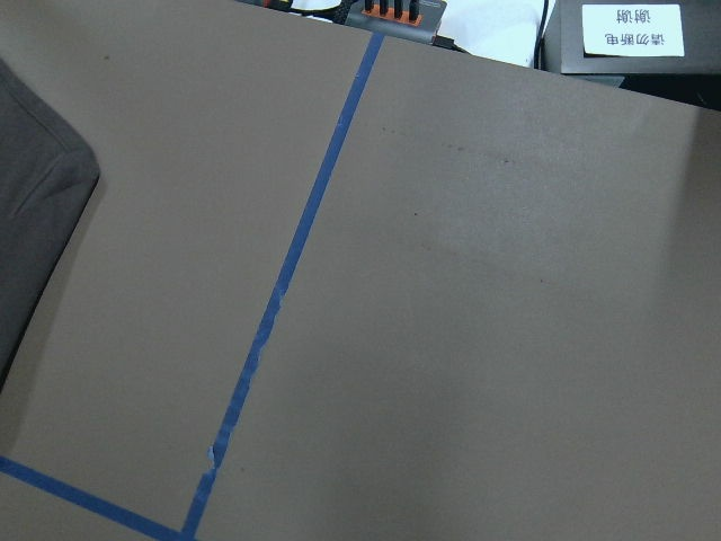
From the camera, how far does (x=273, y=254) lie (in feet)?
1.274

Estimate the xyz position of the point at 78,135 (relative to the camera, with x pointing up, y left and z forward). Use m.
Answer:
(0.109, 0.233, 0.427)

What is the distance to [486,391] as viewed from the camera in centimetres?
35.2

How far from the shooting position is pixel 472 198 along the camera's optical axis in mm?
383

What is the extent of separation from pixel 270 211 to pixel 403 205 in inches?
3.97

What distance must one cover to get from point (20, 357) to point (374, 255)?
0.277 metres

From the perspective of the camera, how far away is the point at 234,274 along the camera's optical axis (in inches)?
15.26

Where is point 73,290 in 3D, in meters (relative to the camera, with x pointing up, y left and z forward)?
(-0.016, 0.221, 0.398)

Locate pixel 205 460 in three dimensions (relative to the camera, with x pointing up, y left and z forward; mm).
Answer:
(-132, 108, 359)

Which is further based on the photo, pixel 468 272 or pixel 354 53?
pixel 354 53

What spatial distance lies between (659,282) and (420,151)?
19.1 centimetres

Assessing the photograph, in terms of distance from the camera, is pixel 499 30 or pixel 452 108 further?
pixel 499 30

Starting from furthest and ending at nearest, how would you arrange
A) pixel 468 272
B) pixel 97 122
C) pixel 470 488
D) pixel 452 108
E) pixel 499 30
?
1. pixel 499 30
2. pixel 97 122
3. pixel 452 108
4. pixel 468 272
5. pixel 470 488

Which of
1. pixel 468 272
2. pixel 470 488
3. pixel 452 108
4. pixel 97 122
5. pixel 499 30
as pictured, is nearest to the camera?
pixel 470 488

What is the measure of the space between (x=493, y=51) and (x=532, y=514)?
406 millimetres

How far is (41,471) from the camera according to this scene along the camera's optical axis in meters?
0.369

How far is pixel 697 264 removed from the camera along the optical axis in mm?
357

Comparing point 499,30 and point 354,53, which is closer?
point 354,53

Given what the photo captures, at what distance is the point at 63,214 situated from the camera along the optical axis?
410mm

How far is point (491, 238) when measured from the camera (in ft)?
1.230

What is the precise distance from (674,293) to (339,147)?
26.0 cm

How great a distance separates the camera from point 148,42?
0.441 meters

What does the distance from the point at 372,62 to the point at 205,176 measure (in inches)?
6.29
